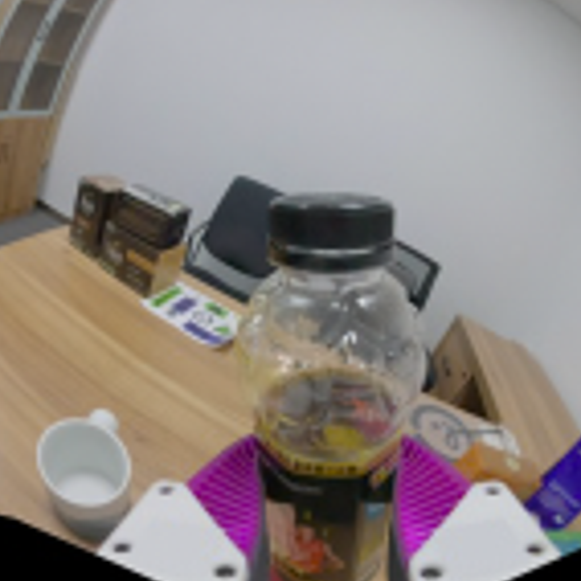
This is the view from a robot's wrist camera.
Locate a white wall and estimate the distance from the camera (feet).
<366, 47>, 5 ft
the camera and the surface at <157, 194> less than 0.88 ft apart? Answer yes or no.
no
Next, the distance between the surface at <468, 6> and the surface at <431, 149>. No need to be exact.
3 ft
